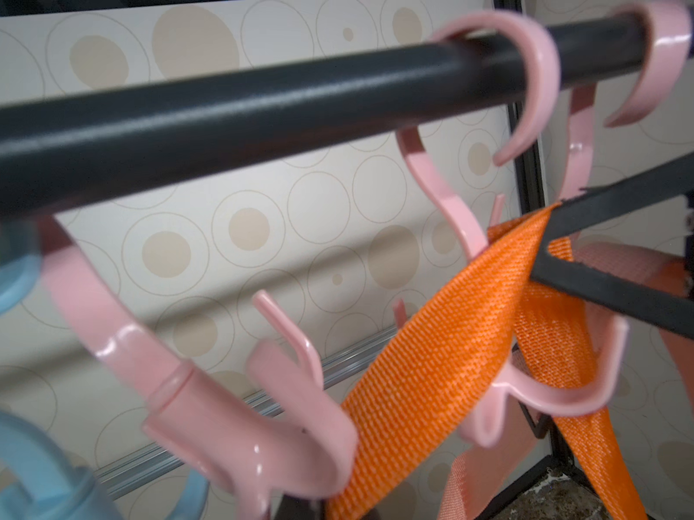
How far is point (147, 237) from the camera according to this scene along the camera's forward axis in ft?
1.171

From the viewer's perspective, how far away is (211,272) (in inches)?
15.46

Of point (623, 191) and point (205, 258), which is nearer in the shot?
point (623, 191)

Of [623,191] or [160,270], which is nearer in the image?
[623,191]

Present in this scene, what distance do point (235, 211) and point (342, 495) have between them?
1.265 ft

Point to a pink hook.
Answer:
[562, 397]

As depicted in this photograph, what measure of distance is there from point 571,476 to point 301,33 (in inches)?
37.51

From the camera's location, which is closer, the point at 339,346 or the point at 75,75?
the point at 75,75

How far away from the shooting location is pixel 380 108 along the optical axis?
6.9 centimetres

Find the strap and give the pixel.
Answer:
(430,361)

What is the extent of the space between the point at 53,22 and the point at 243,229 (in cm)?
29.5

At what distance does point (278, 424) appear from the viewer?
73 millimetres

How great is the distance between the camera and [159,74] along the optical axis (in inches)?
13.65

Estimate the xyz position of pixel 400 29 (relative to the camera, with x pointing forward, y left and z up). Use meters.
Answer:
(0.475, -0.083, 0.348)

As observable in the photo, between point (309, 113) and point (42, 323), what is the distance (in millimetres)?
450

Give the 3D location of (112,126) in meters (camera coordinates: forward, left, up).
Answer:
(0.049, 0.042, 0.022)

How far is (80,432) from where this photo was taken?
347mm

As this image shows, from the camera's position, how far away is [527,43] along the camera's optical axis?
0.073 metres

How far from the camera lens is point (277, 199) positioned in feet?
1.379
